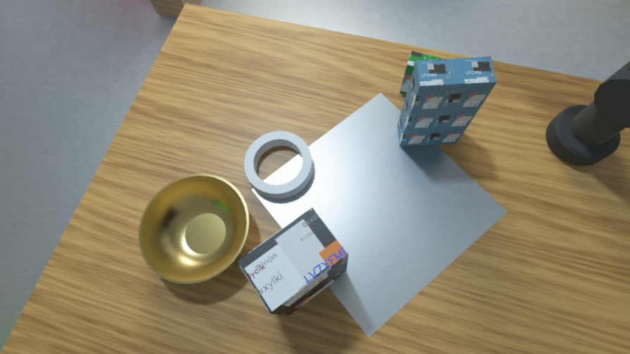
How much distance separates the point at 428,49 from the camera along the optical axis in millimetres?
651

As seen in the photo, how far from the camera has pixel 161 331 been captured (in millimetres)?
512

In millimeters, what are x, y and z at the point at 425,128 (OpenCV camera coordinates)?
(160, -69, 534)

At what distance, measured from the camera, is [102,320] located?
52.2 cm

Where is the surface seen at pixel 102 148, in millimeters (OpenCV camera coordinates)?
(-853, -114, 1486)

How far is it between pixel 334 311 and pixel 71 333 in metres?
0.369

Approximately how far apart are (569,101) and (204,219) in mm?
609

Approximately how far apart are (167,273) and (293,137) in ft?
0.872

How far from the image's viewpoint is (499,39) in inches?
61.02

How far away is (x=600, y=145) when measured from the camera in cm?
53.0

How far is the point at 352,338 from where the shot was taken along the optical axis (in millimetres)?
493

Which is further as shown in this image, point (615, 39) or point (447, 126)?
point (615, 39)

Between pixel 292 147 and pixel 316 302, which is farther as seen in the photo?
pixel 292 147

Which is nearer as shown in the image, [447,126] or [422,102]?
[422,102]

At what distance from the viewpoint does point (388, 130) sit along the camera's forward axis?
1.966 ft

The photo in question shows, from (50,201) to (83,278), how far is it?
1100 millimetres

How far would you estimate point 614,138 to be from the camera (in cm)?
53.3
